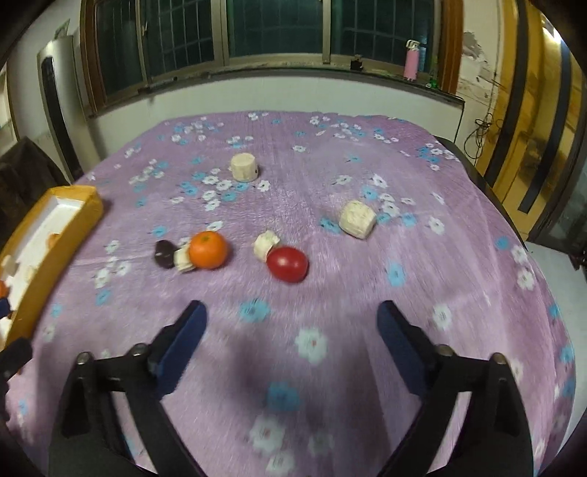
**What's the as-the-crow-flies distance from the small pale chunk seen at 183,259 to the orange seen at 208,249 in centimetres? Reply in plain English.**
About 2.6 cm.

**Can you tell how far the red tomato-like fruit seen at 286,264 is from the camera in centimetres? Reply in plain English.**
Its depth is about 16.8 cm.

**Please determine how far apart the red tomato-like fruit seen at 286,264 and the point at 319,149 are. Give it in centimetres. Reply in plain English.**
Straight line: 25.1 cm.

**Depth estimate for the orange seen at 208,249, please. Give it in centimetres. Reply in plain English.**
Roughly 17.7 cm.

